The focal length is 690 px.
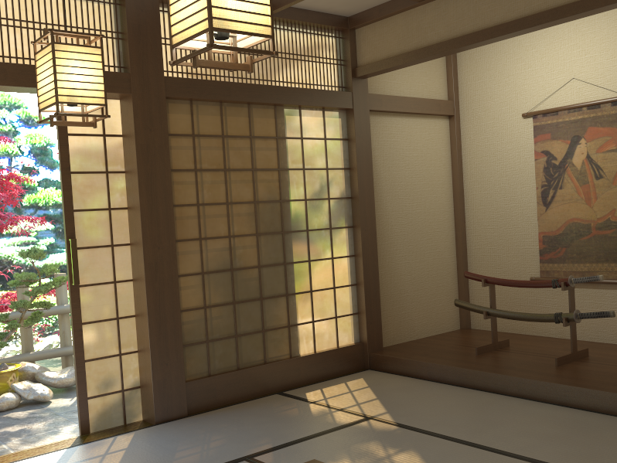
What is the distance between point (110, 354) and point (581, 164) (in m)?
4.08

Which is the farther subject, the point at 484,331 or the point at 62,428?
the point at 484,331

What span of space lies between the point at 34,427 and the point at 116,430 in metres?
0.92

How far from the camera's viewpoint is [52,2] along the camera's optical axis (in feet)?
14.1

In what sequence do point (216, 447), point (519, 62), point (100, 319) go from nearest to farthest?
point (216, 447) < point (100, 319) < point (519, 62)

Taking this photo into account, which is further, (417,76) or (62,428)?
(417,76)

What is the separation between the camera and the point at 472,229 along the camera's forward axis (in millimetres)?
6742

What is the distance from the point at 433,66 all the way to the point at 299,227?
89.6 inches

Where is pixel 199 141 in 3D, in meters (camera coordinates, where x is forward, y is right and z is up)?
(4.96, -0.79, 0.66)

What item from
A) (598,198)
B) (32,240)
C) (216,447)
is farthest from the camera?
(32,240)

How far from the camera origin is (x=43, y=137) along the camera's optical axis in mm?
10324

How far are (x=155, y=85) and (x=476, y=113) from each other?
330cm

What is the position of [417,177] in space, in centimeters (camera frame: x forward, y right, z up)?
(646, 101, 50)

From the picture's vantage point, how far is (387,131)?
622cm

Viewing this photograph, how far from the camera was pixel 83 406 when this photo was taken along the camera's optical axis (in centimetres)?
445

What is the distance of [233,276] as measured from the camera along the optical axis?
5126 mm

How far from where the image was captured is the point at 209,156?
16.4 ft

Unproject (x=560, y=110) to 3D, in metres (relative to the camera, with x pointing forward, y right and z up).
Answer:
(5.95, 2.13, 1.03)

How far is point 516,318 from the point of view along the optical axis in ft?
18.0

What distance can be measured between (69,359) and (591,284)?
16.6 feet

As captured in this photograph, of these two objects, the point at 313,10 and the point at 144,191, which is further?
the point at 313,10

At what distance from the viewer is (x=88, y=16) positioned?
4.43m

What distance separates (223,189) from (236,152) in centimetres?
31
